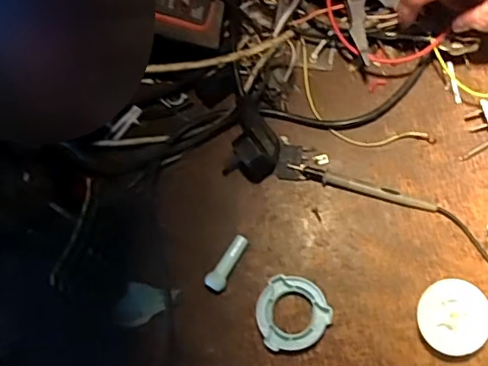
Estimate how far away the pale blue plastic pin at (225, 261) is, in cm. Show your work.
Endpoints: (247, 239), (210, 289)
True size ≈ 4.9 cm
Apparent size = √((247 − 210)² + (289 − 239)²) = 62 px
Focal length ≈ 530 px
Depth = focal length × true size / apparent size = 530 × 4.9 / 62 = 41.9 cm
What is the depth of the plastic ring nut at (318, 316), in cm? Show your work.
Endpoints: (255, 313), (333, 313)
True size ≈ 6.0 cm
Apparent size = 333 − 255 = 78 px
Depth = focal length × true size / apparent size = 530 × 6.0 / 78 = 40.8 cm
